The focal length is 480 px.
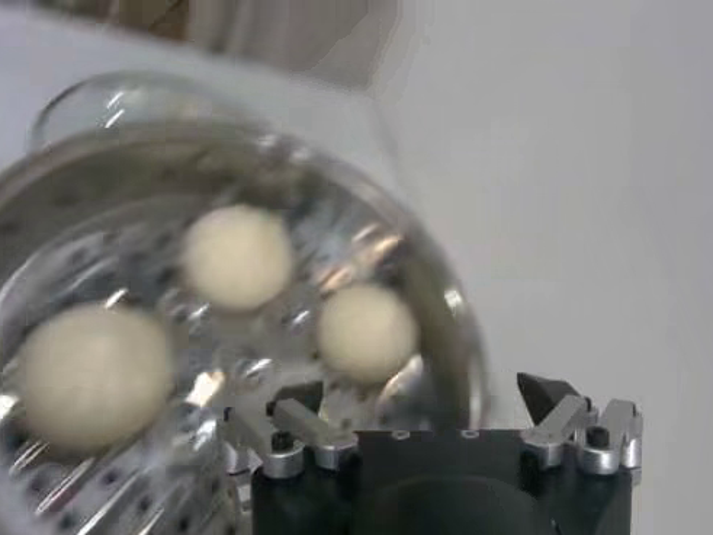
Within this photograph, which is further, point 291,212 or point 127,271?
point 291,212

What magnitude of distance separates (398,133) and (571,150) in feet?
1.102

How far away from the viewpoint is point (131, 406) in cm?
25.5

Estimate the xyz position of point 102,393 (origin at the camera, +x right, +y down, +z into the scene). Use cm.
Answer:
(-12.5, 6.2, 24.7)

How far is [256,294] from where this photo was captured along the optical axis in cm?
34.0

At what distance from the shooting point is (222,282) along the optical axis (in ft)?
1.085

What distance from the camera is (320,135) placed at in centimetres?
73.6

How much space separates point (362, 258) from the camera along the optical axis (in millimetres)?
401

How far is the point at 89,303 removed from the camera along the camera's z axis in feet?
1.017

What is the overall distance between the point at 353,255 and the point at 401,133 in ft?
1.436

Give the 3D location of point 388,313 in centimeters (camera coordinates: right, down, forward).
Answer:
(2.4, 3.3, 34.2)

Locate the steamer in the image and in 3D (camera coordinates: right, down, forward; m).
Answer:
(461, 338), at (0.076, 0.051, 0.339)

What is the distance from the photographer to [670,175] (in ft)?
1.359

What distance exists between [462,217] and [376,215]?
298 millimetres

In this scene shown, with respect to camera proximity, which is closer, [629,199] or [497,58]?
[629,199]

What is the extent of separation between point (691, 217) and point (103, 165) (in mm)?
460

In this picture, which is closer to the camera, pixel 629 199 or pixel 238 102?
pixel 629 199

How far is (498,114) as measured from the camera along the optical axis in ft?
1.978
